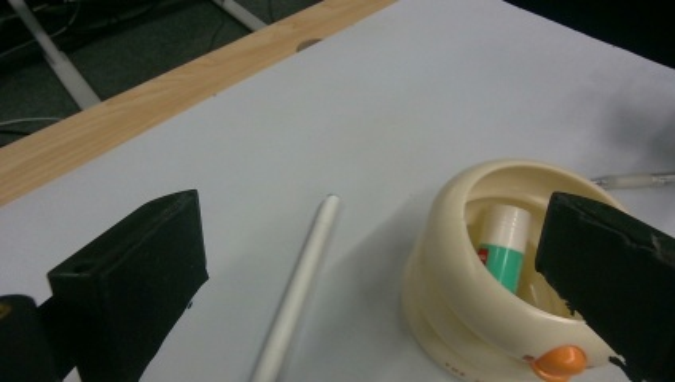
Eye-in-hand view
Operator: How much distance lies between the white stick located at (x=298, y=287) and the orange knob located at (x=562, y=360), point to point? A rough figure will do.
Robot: 15 centimeters
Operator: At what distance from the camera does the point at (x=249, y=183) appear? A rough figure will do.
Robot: 29 centimeters
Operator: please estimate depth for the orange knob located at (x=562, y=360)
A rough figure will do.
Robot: 13 centimeters
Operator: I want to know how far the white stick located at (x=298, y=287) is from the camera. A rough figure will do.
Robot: 23 centimeters
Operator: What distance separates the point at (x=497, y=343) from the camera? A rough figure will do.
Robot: 14 centimeters
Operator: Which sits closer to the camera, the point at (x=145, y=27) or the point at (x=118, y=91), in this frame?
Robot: The point at (x=118, y=91)
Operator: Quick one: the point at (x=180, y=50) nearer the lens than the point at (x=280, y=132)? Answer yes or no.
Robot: No
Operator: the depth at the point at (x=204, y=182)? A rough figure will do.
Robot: 29 centimeters
